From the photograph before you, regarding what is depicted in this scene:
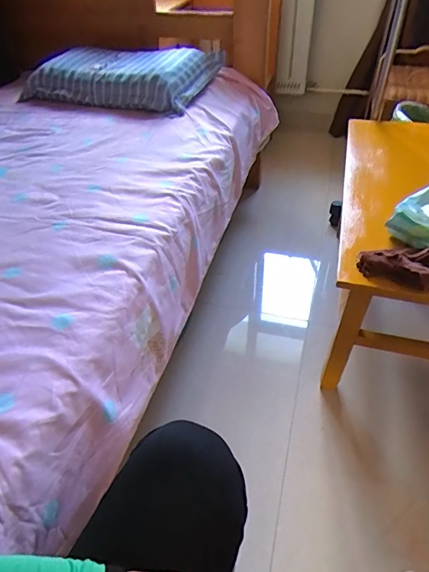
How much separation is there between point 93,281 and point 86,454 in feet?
0.952

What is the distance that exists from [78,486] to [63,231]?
479 millimetres

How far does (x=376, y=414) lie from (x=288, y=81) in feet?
5.169

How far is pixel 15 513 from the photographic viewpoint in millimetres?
471

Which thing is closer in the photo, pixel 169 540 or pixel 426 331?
pixel 169 540

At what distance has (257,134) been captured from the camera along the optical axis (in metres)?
1.342

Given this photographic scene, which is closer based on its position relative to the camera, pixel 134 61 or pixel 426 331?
pixel 426 331

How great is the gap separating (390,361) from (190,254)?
58.3cm

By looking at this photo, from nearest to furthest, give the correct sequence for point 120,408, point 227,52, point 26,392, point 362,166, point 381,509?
point 26,392
point 120,408
point 381,509
point 362,166
point 227,52

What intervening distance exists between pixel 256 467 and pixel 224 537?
44.0cm

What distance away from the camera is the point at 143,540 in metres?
0.424

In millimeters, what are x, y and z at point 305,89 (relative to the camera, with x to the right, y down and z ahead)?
(440, -953, 1896)

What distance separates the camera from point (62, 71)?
4.184 ft

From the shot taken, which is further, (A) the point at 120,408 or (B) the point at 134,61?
(B) the point at 134,61

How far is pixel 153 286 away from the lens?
75.5cm

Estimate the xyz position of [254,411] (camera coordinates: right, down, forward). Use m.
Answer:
(0.099, 0.311, 0.967)

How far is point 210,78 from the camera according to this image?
1341mm

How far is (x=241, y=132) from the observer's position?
124.3 centimetres

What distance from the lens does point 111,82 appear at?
1.215m

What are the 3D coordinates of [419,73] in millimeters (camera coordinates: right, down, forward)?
(797, -828, 1520)

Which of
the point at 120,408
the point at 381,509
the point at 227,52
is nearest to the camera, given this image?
the point at 120,408

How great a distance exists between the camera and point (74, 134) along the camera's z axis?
112.2 centimetres

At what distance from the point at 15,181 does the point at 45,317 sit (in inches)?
19.19
